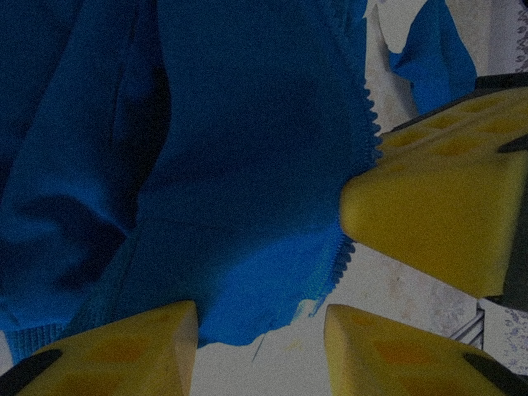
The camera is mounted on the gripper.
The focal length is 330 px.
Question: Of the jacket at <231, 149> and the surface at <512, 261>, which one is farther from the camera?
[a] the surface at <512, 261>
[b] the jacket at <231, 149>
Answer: b

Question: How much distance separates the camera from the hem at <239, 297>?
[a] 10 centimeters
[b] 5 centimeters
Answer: a

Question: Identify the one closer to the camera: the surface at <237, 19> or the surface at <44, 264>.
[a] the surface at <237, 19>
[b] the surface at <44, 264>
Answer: a

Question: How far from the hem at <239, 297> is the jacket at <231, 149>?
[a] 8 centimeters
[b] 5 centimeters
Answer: b

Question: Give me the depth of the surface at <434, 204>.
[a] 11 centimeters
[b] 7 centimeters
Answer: b

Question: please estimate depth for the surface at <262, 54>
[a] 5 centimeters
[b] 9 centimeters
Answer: b

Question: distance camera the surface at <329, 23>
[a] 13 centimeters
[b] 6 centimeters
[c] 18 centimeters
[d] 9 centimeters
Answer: d

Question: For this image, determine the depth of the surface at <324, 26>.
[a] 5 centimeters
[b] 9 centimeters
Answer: b

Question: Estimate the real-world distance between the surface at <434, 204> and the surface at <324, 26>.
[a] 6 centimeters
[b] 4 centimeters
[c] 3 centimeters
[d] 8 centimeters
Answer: a

